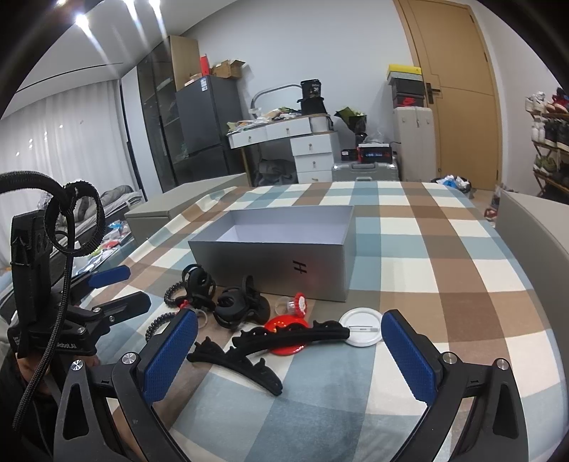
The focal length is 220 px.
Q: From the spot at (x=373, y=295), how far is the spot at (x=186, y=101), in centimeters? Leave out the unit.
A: 244
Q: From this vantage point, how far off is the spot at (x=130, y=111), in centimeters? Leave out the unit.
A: 203
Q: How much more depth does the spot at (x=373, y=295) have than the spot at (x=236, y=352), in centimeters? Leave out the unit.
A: 5
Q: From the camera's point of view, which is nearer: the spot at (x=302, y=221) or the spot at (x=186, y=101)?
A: spot at (x=302, y=221)
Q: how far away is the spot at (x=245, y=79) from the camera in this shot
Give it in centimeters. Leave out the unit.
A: 187
